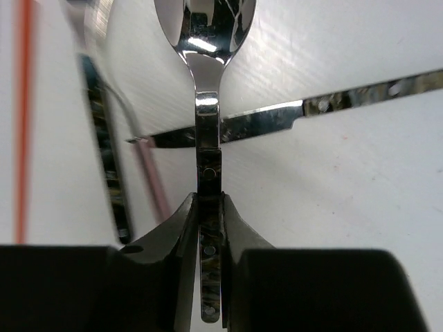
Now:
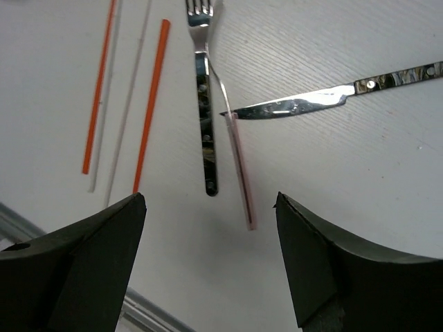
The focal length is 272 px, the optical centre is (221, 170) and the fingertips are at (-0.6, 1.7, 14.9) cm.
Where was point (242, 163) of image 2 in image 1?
[163, 203]
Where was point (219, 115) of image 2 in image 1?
[125, 142]
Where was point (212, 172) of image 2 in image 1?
[123, 217]
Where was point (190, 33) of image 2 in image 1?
[66, 15]
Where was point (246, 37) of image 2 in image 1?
[155, 26]
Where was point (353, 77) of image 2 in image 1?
[301, 92]
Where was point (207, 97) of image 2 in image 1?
[104, 120]
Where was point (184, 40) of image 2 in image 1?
[58, 28]
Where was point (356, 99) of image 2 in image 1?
[305, 123]
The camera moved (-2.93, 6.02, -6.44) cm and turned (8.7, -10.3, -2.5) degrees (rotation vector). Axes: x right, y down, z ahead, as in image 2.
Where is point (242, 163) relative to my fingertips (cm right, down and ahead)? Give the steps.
Same point in image 1: (163, 203)
Lens distortion: small
Without the rotation = (163, 203) rotated by (-8.7, 10.3, 2.5) degrees = (210, 243)
Disparity in y = 243 - 163 = 80 px
Pixels from centre = 243 - 170 = 73 px
Depth = (focal length × move down - pixels from centre × move ahead) / disparity = (272 × 6.02 - 73 × (-6.44)) / 80 = (1637.44 - (-470.12)) / 80 = 2107.56 / 80 = 26.3 cm
Right of the camera = (x - centre x) × depth / focal length = (242 - 221) × 26.3 / 272 = 2.0 cm
Down from the camera = (y - centre y) × depth / focal length = (163 - 170) × 26.3 / 272 = -0.7 cm
Offset = (right, down, depth) - fingertips = (2.0, -0.7, 26.3) - (-0.6, 1.7, 14.9) = (2.6, -2.4, 11.4) cm
Between the fingers? no
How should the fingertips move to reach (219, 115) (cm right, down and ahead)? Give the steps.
Same point in image 1: (125, 142)
Lens distortion: small
Without the rotation = (125, 142) rotated by (-8.7, 10.3, 2.5) degrees = (178, 181)
Disparity in y = 181 - 115 = 66 px
Pixels from centre = 181 - 170 = 11 px
Depth = (focal length × move down - pixels from centre × move ahead) / disparity = (272 × 6.02 - 11 × (-6.44)) / 66 = (1637.44 - (-70.84)) / 66 = 1708.28 / 66 = 25.9 cm
Right of the camera = (x - centre x) × depth / focal length = (219 - 221) × 25.9 / 272 = -0.2 cm
Down from the camera = (y - centre y) × depth / focal length = (115 - 170) × 25.9 / 272 = -5.2 cm
Offset = (right, down, depth) - fingertips = (-0.2, -5.2, 25.9) - (-0.6, 1.7, 14.9) = (0.4, -6.9, 11.0) cm
Between the fingers? no
